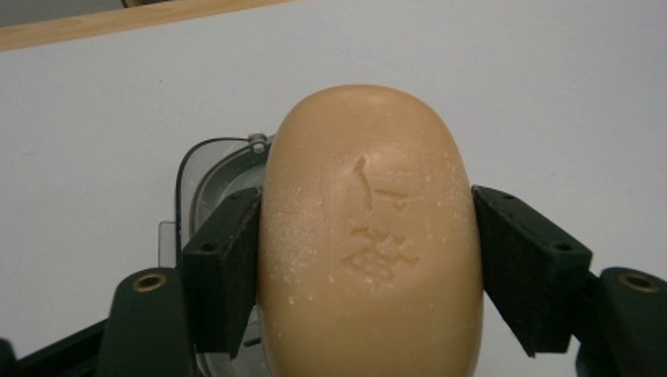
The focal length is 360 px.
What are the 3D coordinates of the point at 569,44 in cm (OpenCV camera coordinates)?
(21.5, -13.1, 32.3)

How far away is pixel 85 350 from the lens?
0.205 ft

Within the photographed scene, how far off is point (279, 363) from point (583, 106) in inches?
12.03

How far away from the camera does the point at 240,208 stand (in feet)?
0.279

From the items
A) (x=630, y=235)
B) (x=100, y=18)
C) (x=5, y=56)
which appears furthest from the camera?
(x=100, y=18)

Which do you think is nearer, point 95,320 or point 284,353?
point 284,353

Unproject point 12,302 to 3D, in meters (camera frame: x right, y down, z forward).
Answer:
(-0.167, 0.059, 0.180)

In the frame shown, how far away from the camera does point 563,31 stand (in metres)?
0.333

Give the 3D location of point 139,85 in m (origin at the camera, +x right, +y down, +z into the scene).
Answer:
(-0.151, -0.080, 0.273)

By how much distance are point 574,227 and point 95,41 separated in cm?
39.4

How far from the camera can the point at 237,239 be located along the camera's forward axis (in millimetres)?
73

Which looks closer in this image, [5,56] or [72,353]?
[72,353]

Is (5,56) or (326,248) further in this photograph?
(5,56)

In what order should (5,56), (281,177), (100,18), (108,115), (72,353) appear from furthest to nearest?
1. (100,18)
2. (5,56)
3. (108,115)
4. (281,177)
5. (72,353)

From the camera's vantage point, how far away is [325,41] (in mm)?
312

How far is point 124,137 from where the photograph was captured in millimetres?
244

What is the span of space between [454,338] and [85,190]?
0.234 m

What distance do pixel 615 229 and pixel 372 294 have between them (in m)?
0.220

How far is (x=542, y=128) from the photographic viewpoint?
263 millimetres

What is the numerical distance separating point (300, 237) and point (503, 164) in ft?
0.680

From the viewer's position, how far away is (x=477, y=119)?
0.265m

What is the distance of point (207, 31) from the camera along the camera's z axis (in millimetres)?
315

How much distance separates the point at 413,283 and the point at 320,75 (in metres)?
0.242
